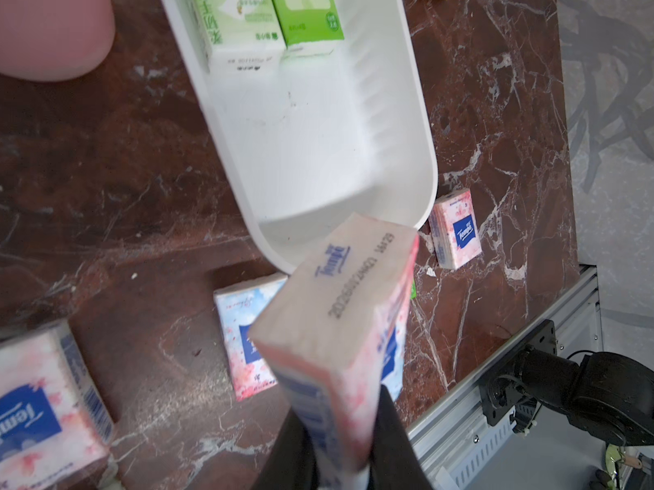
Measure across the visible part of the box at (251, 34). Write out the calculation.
Physical span ≈ 5.2 cm
Edges: (201, 36), (281, 34)
Span in pixels = √((281 - 201)² + (36 - 34)²) = 80 px
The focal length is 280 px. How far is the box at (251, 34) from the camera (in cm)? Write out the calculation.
Distance from the camera = focal length · physical span / span in pixels = 280 · 5.2 / 80 = 18.2 cm
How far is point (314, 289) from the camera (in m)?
0.065
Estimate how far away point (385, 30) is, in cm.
22.1
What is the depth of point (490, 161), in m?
0.384
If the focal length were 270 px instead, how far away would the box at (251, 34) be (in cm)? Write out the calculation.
Distance from the camera = focal length · physical span / span in pixels = 270 · 5.2 / 80 = 17.6 cm
